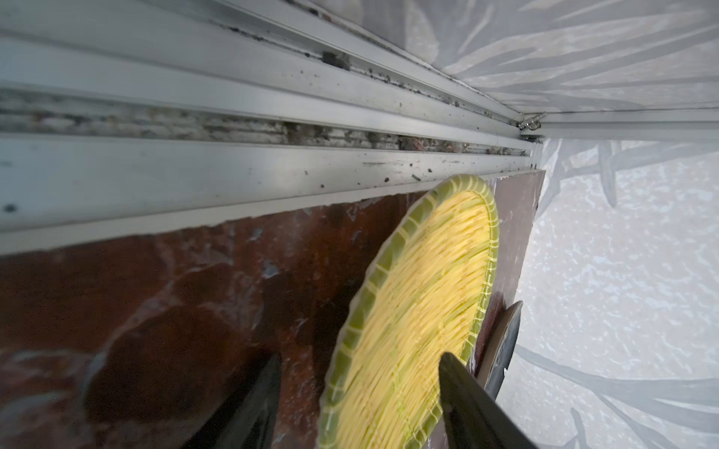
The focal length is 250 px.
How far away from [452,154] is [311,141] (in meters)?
0.132

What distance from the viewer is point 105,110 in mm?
65

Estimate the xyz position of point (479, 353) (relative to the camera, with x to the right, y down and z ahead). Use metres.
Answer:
(0.171, 0.172, 0.356)

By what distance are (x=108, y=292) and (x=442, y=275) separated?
16.2 centimetres

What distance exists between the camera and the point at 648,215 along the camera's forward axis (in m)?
0.355

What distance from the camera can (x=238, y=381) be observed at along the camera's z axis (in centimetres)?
8.9

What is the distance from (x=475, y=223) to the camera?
17.1 centimetres

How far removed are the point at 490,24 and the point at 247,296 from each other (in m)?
0.177

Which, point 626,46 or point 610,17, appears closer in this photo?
point 610,17

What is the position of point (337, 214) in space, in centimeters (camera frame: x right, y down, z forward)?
(-0.9, -0.3, 10.4)

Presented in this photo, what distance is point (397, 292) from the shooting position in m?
0.131

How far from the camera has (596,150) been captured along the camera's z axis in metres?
0.380

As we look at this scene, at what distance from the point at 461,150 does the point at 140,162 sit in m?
0.211

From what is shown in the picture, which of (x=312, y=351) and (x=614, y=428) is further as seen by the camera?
(x=614, y=428)

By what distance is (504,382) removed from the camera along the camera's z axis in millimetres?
535

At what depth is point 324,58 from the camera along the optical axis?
0.138m

